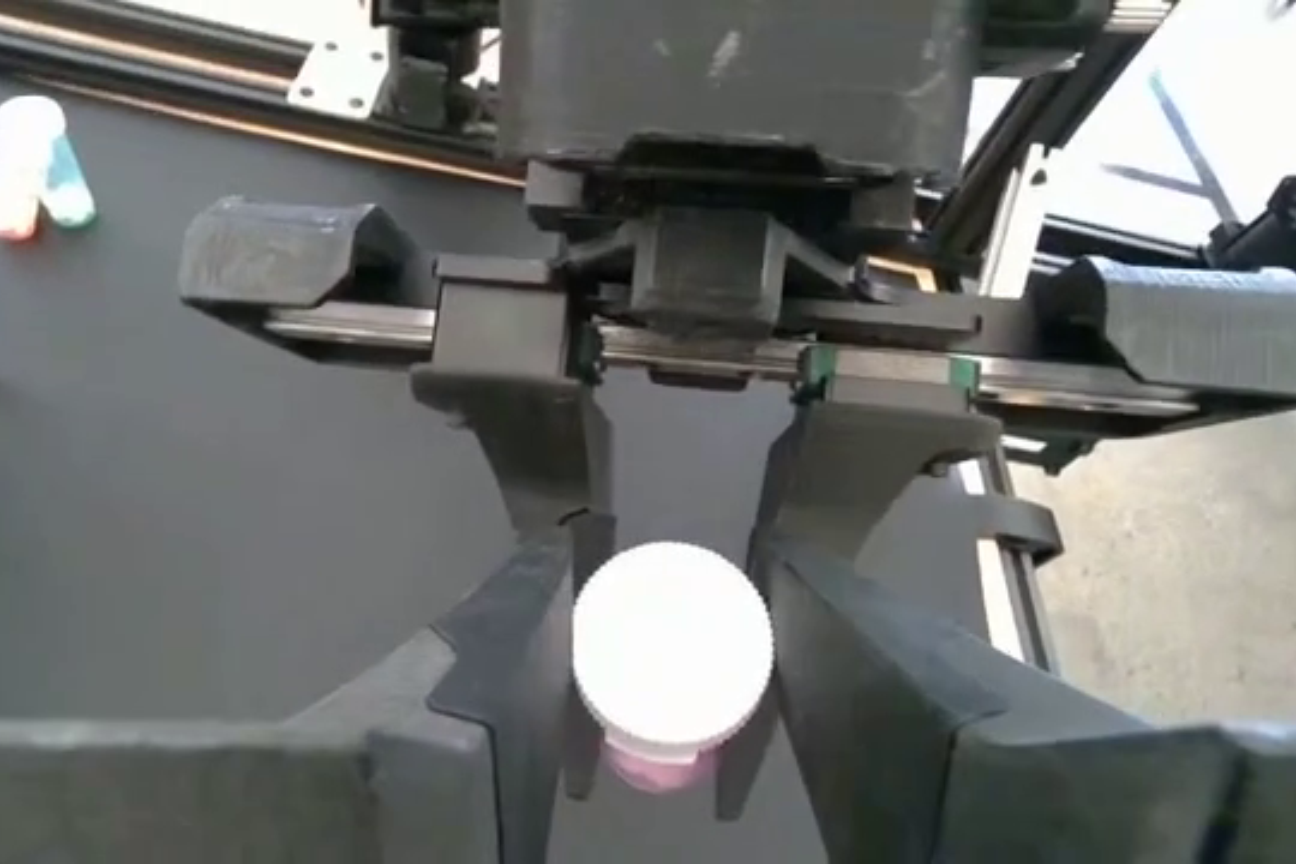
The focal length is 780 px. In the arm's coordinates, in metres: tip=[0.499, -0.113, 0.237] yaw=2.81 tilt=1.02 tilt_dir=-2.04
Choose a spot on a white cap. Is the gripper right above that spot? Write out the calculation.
White cap: at (673, 625)
Spot straight below the gripper: (663, 575)
Error right in the image ≈ -0.001 m
Error up in the image ≈ -0.010 m
Image right, in the arm's axes = (cos(yaw), sin(yaw)) = (cos(2.81), sin(2.81)) = (-0.946, 0.326)
Image up, in the arm's axes = (-sin(yaw), cos(yaw)) = (-0.326, -0.946)
Move = error right × image right + error up × image up = -0.001 × (-0.946, 0.326) + (-0.010) × (-0.326, -0.946) = (0.004, 0.009) m
Target = tip + move = (0.499, -0.113) + (0.004, 0.009) = (0.503, -0.104) m
Distance to move = √(0.004² + 0.009²) = 0.010 m
Lined up (within 0.02 m)? 0.010 < 0.02, so yes
